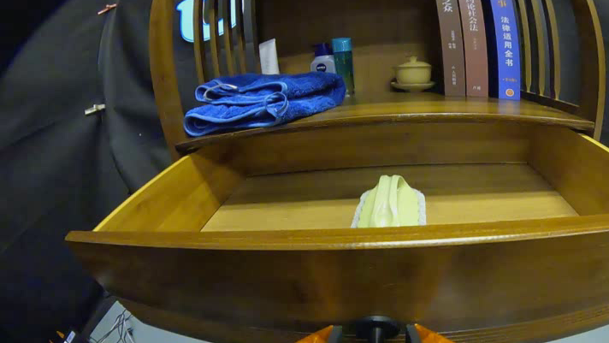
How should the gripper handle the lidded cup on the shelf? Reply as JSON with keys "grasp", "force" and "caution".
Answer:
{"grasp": "around the cup body, from the side", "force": "gentle", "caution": "keep it upright so the lid doesn't slide off"}
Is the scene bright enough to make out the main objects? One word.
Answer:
Yes
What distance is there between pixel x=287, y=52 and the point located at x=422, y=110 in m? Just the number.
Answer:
0.436
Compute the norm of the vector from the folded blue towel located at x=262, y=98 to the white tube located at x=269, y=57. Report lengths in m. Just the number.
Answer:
0.268
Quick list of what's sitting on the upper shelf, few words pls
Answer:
Folded cloth, white tube, small bottles, lidded cup, books
